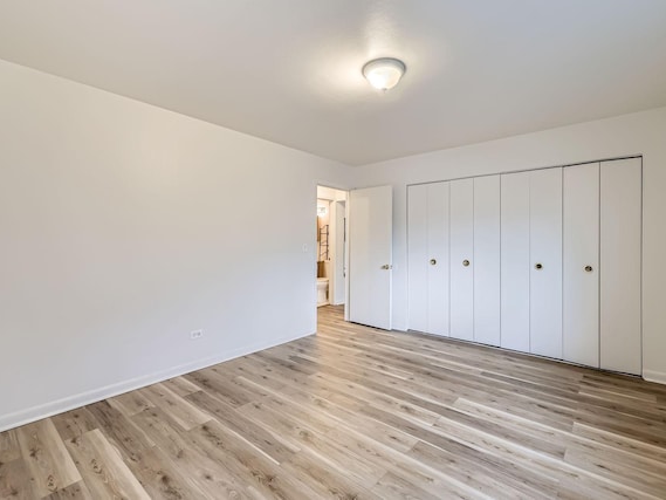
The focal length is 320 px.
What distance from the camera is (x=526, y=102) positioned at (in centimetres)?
271

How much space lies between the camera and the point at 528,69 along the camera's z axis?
219 centimetres

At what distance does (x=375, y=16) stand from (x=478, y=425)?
2.71 m

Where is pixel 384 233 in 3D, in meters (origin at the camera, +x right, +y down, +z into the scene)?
(0.79, -0.25, 4.71)

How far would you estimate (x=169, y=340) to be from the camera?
3.13 m

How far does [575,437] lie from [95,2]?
3871 mm

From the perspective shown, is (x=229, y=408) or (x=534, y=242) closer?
(x=229, y=408)

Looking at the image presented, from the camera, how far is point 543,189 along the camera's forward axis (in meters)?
3.43

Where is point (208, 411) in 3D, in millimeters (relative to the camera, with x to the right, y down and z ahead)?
(-952, 1250, 2494)

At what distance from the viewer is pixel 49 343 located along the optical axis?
248 centimetres

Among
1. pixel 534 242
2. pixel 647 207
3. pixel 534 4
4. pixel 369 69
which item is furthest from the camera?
pixel 534 242

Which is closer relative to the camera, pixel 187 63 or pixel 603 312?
pixel 187 63

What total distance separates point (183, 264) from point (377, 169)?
3.11 m

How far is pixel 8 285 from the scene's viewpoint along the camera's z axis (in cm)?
233

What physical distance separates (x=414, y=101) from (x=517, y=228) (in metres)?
2.01

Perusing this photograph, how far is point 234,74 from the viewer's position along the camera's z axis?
2408 mm

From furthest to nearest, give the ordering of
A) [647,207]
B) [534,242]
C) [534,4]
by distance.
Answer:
[534,242] → [647,207] → [534,4]

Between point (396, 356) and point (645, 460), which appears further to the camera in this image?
point (396, 356)

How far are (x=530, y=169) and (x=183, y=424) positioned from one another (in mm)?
4158

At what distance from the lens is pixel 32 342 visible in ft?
7.91

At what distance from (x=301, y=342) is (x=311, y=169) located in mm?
2382

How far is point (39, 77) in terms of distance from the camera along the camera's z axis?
2431mm

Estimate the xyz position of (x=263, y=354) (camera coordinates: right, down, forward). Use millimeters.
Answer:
(-801, 1226, 3761)
